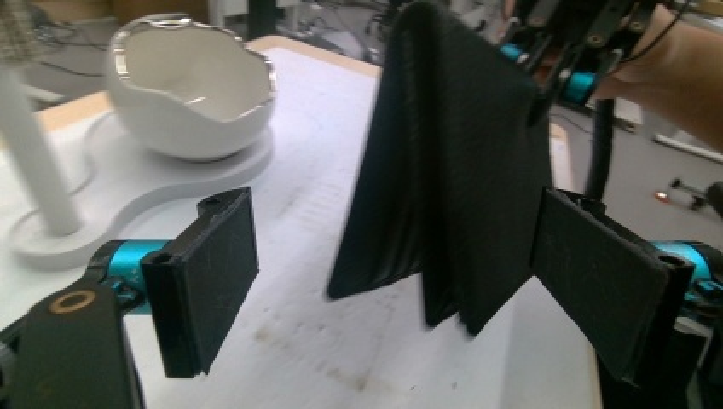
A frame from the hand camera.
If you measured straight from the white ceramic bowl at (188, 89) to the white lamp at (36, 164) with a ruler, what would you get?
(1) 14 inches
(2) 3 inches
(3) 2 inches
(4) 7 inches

4

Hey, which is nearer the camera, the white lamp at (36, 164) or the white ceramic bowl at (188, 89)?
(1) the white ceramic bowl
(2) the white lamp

2

